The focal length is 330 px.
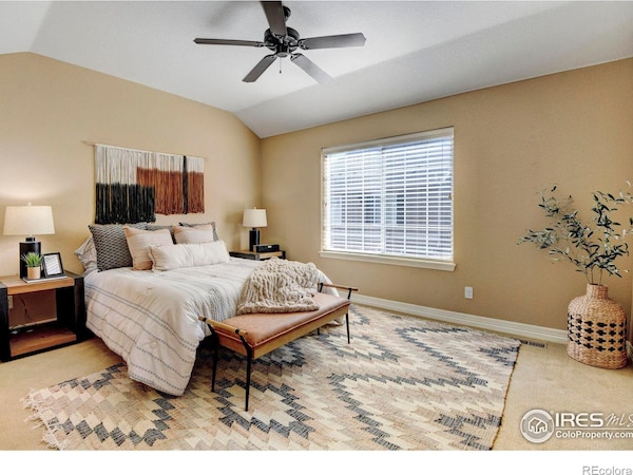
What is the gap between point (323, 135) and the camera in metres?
4.60

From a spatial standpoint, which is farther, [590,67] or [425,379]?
[590,67]

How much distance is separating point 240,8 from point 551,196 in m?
3.09

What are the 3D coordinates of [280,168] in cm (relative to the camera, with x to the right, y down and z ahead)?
(-57, -108, 508)

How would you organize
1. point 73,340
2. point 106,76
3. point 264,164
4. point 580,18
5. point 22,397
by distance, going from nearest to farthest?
point 22,397
point 580,18
point 73,340
point 106,76
point 264,164

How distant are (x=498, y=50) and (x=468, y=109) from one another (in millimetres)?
642

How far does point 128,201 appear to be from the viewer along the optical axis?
3.81 metres

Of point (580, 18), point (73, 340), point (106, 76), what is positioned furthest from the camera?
point (106, 76)

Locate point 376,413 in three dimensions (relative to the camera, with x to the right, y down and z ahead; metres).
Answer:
(0.35, 1.03, 1.92)

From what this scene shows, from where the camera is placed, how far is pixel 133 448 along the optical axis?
1612 mm

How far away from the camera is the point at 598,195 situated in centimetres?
279

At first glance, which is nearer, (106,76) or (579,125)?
(579,125)

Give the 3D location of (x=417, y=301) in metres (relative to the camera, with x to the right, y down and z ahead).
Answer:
(1.17, 0.74, 3.82)

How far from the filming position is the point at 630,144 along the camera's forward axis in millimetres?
2662

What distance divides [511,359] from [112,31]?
4301 mm

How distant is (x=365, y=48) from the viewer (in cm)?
303

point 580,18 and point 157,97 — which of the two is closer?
point 580,18

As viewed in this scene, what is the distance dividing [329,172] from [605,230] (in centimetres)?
301

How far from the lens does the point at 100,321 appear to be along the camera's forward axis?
9.15 ft

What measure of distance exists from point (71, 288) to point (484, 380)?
3530mm

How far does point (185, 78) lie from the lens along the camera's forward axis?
12.1ft

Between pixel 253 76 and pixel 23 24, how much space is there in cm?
185

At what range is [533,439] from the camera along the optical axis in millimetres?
1700
